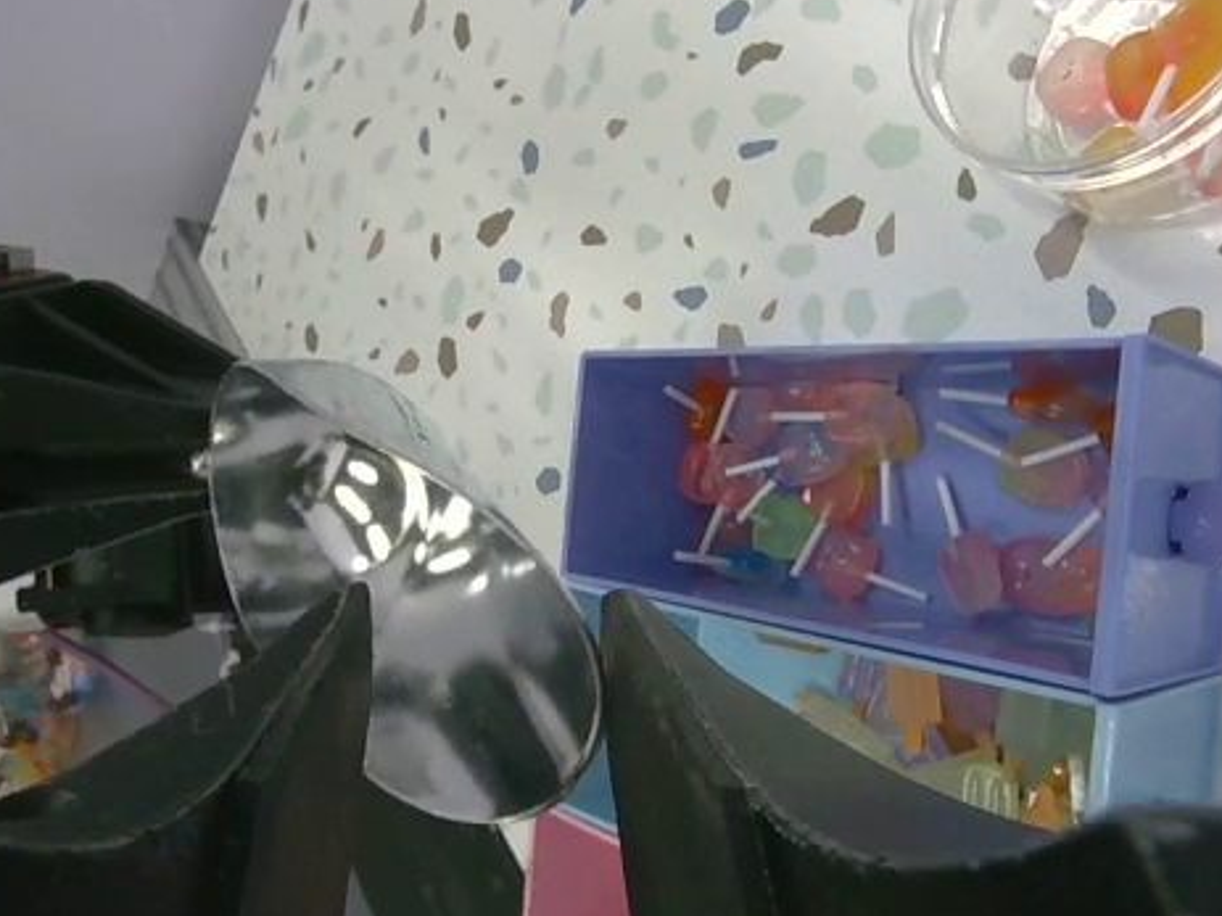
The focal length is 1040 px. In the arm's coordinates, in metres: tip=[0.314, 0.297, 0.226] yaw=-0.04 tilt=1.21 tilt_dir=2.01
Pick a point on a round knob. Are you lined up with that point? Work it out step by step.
Round knob: pixel (1215, 518)
Spot straight below the gripper: (496, 605)
Offset right in the image ≈ 0.044 m
Offset up in the image ≈ 0.018 m
Image right, in the arm's axes = (cos(yaw), sin(yaw)) = (cos(-0.04), sin(-0.04)) = (0.999, -0.040)
Image up, in the arm's axes = (-sin(yaw), cos(yaw)) = (0.040, 0.999)
Move = offset right × image right + offset up × image up = 0.044 × (0.999, -0.040) + 0.018 × (0.040, 0.999) = (0.045, 0.016) m
Goal = tip + move = (0.314, 0.297) + (0.045, 0.016) = (0.359, 0.313) m
Length of the move = √(0.045² + 0.016²) = 0.048 m
Lined up (within 0.02 m)? 0.048 ≥ 0.02, so no
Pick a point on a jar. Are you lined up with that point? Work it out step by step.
Jar: pixel (1115, 48)
Spot straight below the gripper: (496, 605)
Offset right in the image ≈ 0.025 m
Offset up in the image ≈ 0.139 m
Image right, in the arm's axes = (cos(yaw), sin(yaw)) = (cos(-0.04), sin(-0.04)) = (0.999, -0.040)
Image up, in the arm's axes = (-sin(yaw), cos(yaw)) = (0.040, 0.999)
Move = offset right × image right + offset up × image up = 0.025 × (0.999, -0.040) + 0.139 × (0.040, 0.999) = (0.031, 0.138) m
Goal = tip + move = (0.314, 0.297) + (0.031, 0.138) = (0.345, 0.435) m
Length of the move = √(0.031² + 0.138²) = 0.141 m
Lined up (within 0.02 m)? 0.141 ≥ 0.02, so no
